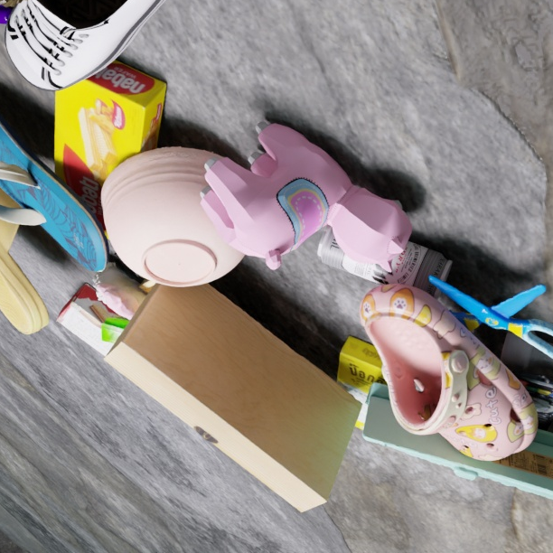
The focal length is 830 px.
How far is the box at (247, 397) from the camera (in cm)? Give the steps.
Edge pixels: (138, 309), (340, 464)
Actual span ≈ 27.0 cm
Apparent span = √((340 - 138)² + (464 - 309)²) = 255 px
Distance = focal length · actual span / apparent span = 830 · 27.0 / 255 = 87.9 cm
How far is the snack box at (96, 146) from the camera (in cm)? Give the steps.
Edge pixels: (100, 70), (100, 225)
Actual span ≈ 14.8 cm
Apparent span = 225 - 70 = 155 px
Distance = focal length · actual span / apparent span = 830 · 14.8 / 155 = 79.3 cm
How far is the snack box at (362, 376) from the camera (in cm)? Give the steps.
Edge pixels: (349, 336), (362, 428)
Actual span ≈ 10.2 cm
Apparent span = √((362 - 349)² + (428 - 336)²) = 93 px
Distance = focal length · actual span / apparent span = 830 · 10.2 / 93 = 91.0 cm
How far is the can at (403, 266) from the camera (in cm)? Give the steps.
Edge pixels: (317, 246), (449, 274)
Actual span ≈ 11.5 cm
Apparent span = √((449 - 317)² + (274 - 246)²) = 135 px
Distance = focal length · actual span / apparent span = 830 · 11.5 / 135 = 70.7 cm
